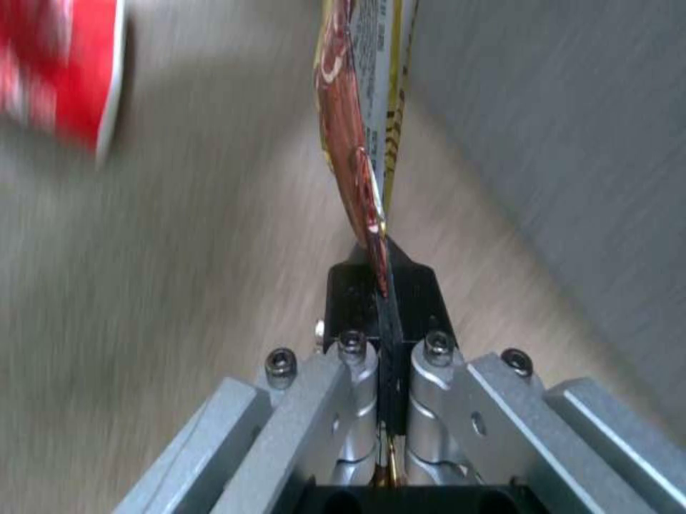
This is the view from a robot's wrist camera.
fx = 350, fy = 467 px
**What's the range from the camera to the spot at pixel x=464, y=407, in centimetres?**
Estimated at 8.0 cm.

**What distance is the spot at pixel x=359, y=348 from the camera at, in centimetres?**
Around 9.3 cm.

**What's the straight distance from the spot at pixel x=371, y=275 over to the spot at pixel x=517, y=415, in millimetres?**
It's about 64 mm.

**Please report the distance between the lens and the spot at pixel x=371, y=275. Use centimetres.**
12.3 cm, roughly.

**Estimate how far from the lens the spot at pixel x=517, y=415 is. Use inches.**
Close to 2.6 in.

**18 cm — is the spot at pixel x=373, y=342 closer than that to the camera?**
Yes.

